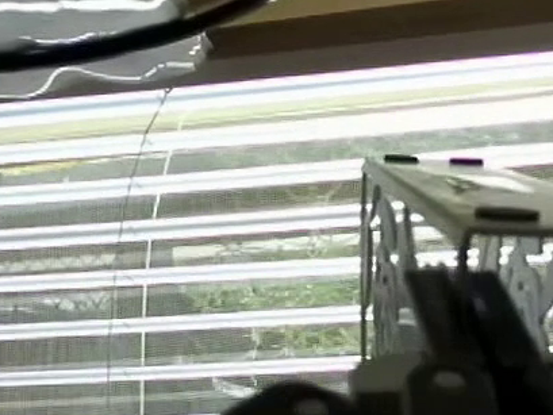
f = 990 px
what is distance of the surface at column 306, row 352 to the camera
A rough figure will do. About 17 inches
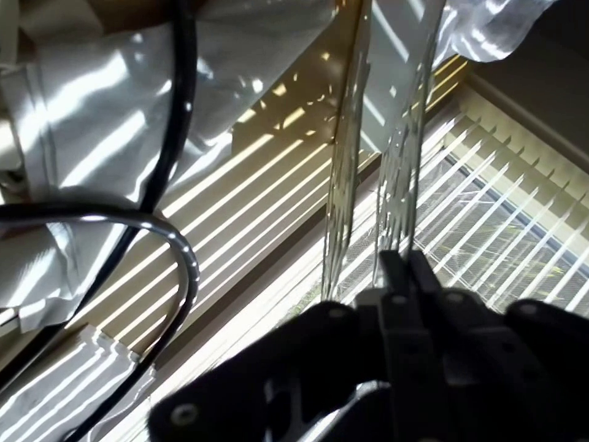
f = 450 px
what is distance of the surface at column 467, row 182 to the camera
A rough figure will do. About 21 inches
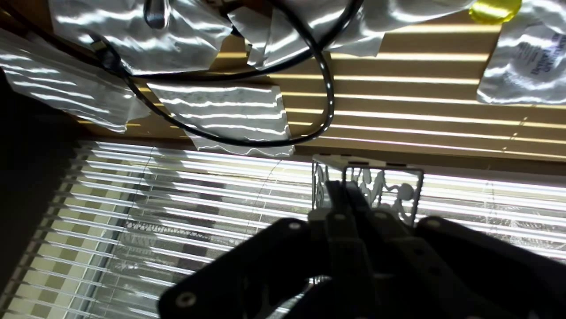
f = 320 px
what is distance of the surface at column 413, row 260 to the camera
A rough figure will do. About 4 inches
